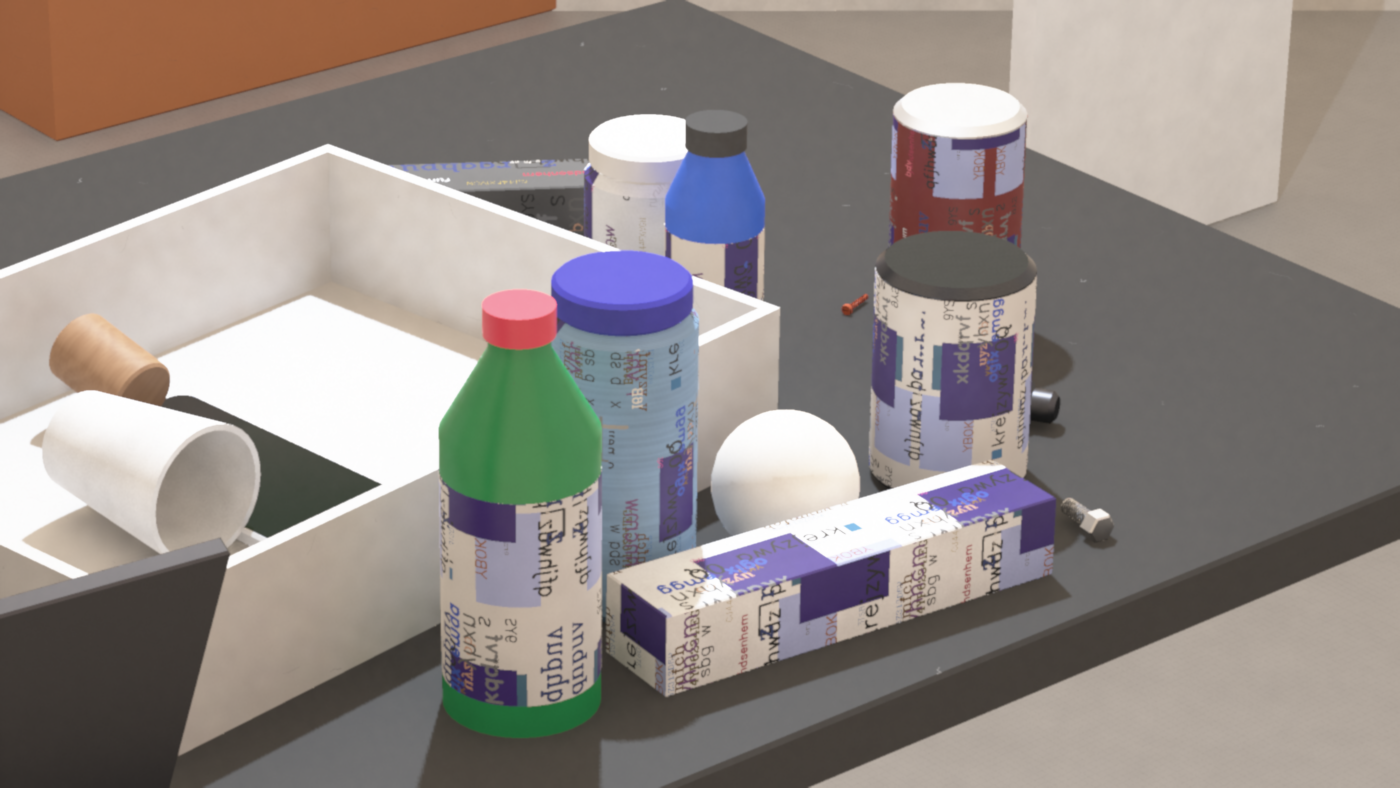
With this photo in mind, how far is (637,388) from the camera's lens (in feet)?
5.760

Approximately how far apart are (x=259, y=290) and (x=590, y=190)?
17.9cm

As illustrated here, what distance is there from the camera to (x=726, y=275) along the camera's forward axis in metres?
1.997

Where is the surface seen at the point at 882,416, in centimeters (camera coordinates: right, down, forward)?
(8.4, 1.0, 191.4)

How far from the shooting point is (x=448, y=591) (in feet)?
5.606

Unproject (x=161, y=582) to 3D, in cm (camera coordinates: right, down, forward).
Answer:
(-18.9, 6.6, 145.3)

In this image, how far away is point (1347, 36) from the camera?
5.203 meters

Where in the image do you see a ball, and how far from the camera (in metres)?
(781,471), 1.827 metres

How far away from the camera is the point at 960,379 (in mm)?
1885

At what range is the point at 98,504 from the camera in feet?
6.063

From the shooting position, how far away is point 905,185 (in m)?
2.040

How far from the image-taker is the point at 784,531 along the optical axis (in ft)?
5.924

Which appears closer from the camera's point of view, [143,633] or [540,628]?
[143,633]

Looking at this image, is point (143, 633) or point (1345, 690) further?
point (1345, 690)

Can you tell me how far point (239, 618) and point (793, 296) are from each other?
50.6 centimetres

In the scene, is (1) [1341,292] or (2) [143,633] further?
(1) [1341,292]

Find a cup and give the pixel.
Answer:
(153, 469)

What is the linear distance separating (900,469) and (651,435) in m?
0.186

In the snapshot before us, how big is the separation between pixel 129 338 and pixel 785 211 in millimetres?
424
